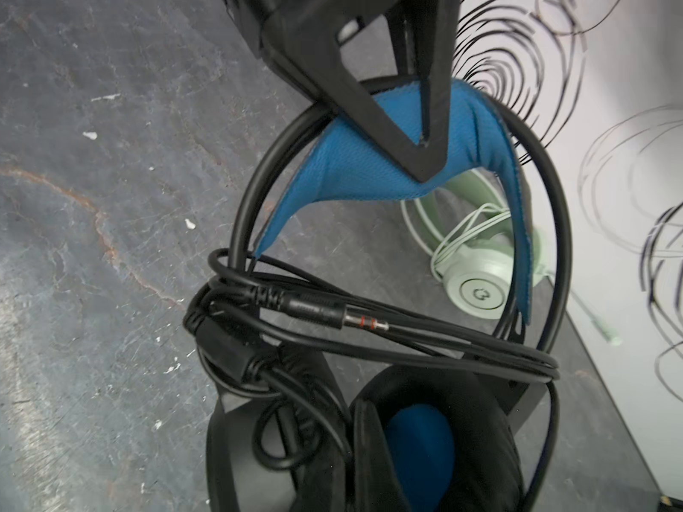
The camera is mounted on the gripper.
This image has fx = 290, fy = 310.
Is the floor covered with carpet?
No, it isn't.
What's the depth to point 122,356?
23.8cm, roughly.
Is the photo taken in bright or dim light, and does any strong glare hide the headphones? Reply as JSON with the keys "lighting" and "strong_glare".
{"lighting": "dim", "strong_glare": false}
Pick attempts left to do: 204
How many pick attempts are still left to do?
There are 204 pick attempts left to do.
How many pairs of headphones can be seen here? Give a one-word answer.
Two
